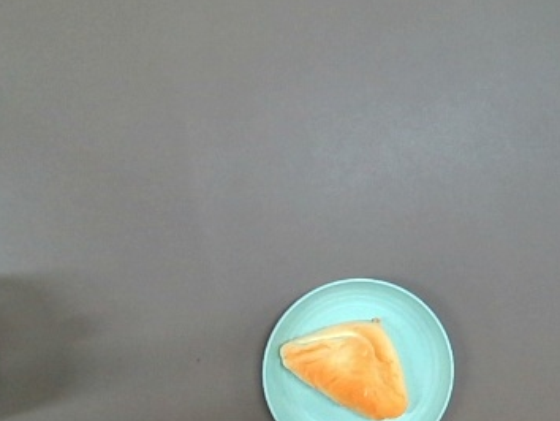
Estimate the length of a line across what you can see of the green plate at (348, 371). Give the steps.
Actual size ≈ 20.1 cm
Edges: (263, 371), (453, 371)
Size in the image = 453 - 263 = 190 px
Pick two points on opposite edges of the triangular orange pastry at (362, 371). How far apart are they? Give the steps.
Actual size ≈ 9.4 cm
Edges: (312, 386), (399, 361)
Size in the image = sqrt((399 - 312)^2 + (386 - 361)^2) = 91 px
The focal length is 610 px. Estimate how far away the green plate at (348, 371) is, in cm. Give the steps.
Distance = focal length * actual size / size in the image = 610 * 20.1 / 190 = 64.5 cm
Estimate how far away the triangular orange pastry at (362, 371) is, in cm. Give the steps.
Distance = focal length * actual size / size in the image = 610 * 9.4 / 91 = 63.0 cm
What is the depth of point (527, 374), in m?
0.67
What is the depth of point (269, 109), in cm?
62.1
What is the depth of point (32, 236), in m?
0.62
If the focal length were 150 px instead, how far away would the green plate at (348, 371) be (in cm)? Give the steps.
Distance = focal length * actual size / size in the image = 150 * 20.1 / 190 = 15.9 cm
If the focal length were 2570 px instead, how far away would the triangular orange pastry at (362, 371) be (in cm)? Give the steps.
Distance = focal length * actual size / size in the image = 2570 * 9.4 / 91 = 265.5 cm
